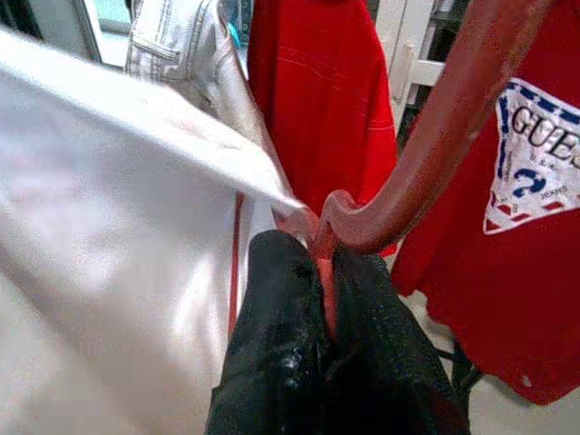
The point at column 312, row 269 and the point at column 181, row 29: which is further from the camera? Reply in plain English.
the point at column 181, row 29
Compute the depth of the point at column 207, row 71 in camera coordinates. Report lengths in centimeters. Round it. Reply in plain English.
I'd say 42 cm.
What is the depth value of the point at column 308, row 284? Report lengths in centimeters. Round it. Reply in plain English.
Its depth is about 7 cm.
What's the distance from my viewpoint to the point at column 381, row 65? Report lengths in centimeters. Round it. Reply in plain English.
I'd estimate 35 cm.
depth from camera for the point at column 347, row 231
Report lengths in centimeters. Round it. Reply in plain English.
The camera is 7 cm from the point at column 347, row 231.
